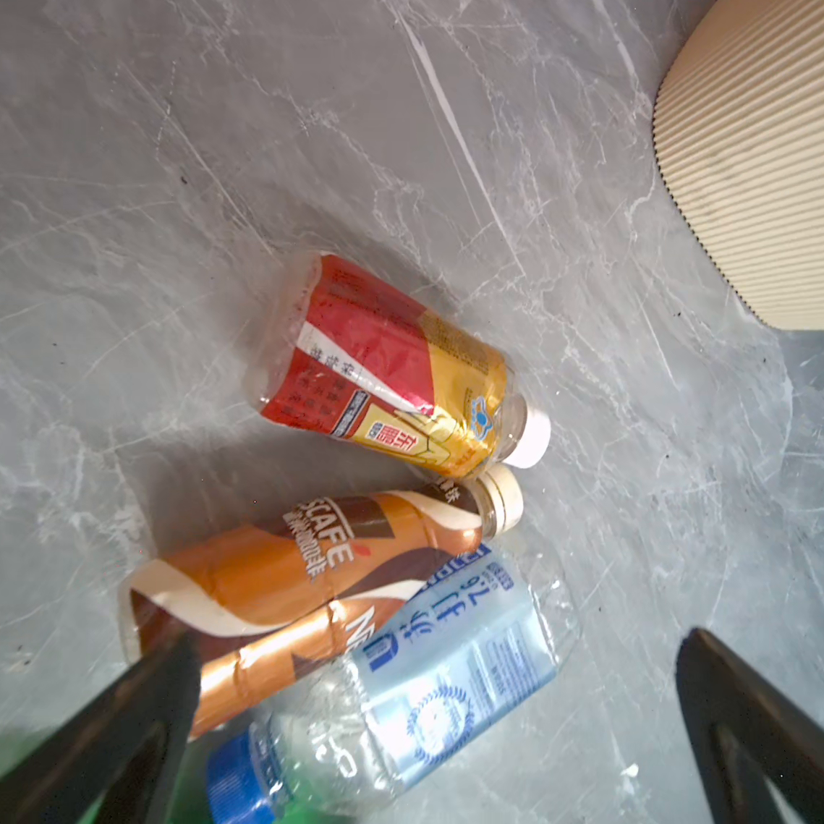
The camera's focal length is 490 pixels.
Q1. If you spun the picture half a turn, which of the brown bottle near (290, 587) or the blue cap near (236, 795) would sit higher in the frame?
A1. The blue cap.

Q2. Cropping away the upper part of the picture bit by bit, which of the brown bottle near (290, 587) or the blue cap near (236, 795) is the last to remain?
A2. The blue cap.

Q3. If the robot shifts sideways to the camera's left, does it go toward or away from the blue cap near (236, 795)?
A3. Toward.

